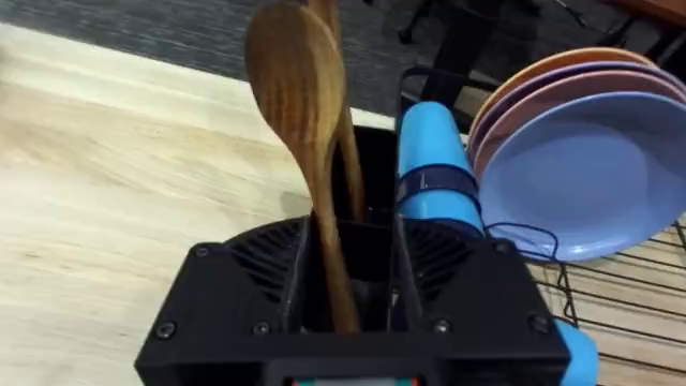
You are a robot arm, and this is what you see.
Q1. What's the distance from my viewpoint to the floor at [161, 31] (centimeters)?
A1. The floor at [161, 31] sits 184 cm from the camera.

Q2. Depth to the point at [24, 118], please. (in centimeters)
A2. From where the picture was taken, the point at [24, 118] is about 39 cm away.

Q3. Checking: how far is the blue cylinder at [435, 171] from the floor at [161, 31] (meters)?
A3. The estimated distance from the floor at [161, 31] to the blue cylinder at [435, 171] is 1.92 m.

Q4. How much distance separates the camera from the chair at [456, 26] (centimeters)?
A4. The camera is separated from the chair at [456, 26] by 140 cm.

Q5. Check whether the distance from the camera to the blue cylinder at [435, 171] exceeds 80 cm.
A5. nope

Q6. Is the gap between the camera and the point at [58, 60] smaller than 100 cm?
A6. yep

